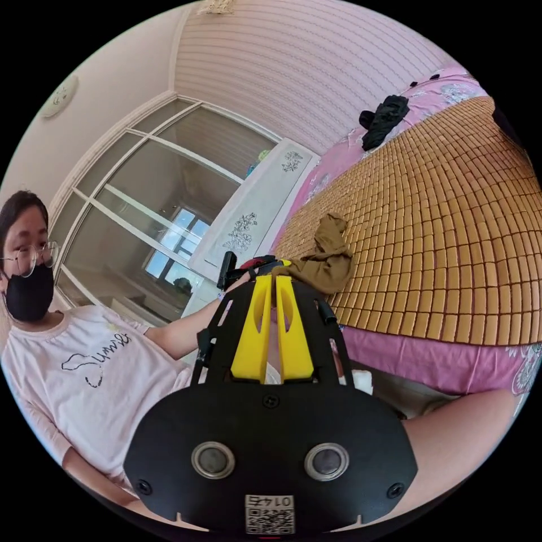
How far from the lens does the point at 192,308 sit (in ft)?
3.877

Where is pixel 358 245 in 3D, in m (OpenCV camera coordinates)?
(0.237, -0.084, 0.374)

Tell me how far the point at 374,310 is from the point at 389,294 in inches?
1.58

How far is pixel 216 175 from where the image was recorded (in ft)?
4.519

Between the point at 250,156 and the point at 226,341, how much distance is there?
1.965 m

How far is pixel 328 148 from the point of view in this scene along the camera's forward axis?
4.341ft

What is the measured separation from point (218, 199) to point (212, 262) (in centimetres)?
75.0

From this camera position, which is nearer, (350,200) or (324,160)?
(350,200)

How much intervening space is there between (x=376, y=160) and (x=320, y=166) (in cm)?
97.1

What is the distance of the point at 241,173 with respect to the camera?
1452mm

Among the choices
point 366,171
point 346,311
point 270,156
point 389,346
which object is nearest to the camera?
point 389,346

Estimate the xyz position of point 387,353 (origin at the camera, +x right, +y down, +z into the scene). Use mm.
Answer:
(191, 121, 195)

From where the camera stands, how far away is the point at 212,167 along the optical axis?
1.330 meters

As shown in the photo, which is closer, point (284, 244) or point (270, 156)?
point (284, 244)

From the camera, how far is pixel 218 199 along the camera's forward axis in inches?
56.72

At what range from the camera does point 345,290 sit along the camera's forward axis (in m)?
0.345

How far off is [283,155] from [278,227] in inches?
34.10

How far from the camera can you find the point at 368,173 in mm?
471

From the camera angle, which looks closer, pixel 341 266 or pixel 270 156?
pixel 341 266

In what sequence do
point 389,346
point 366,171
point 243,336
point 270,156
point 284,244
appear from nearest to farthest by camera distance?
point 243,336 < point 389,346 < point 366,171 < point 284,244 < point 270,156

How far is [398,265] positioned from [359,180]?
1.567ft

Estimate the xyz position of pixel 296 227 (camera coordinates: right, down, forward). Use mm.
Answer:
(177, -316, 968)

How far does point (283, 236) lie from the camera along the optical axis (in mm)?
1121
